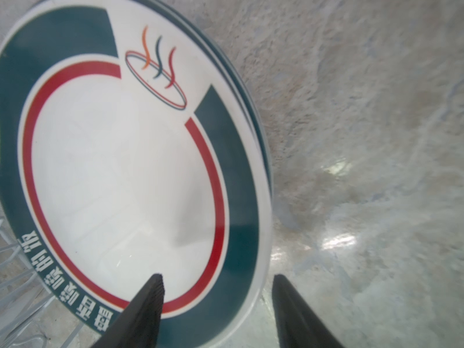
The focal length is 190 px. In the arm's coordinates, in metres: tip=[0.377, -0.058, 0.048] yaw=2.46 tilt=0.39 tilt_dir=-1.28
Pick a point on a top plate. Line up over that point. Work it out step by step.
Top plate: at (128, 148)
Going straight down, the gripper lands at: (217, 280)
Gap right in the picture ~ -0.055 m
Gap up in the picture ~ 0.058 m
Picture right, in the arm's axes = (cos(yaw), sin(yaw)) = (cos(2.46), sin(2.46)) = (-0.777, 0.630)
Picture up, in the arm's axes = (-sin(yaw), cos(yaw)) = (-0.630, -0.777)
Move = gap right * picture right + gap up * picture up = -0.055 * (-0.777, 0.630) + 0.058 * (-0.630, -0.777) = (0.006, -0.080) m
Target = tip + move = (0.377, -0.058) + (0.006, -0.080) = (0.383, -0.138) m
Length of the move = sqrt(0.006**2 + (-0.080)**2) = 0.080 m
Lined up to begin with (within 0.02 m)? 0.080 >= 0.02, so no
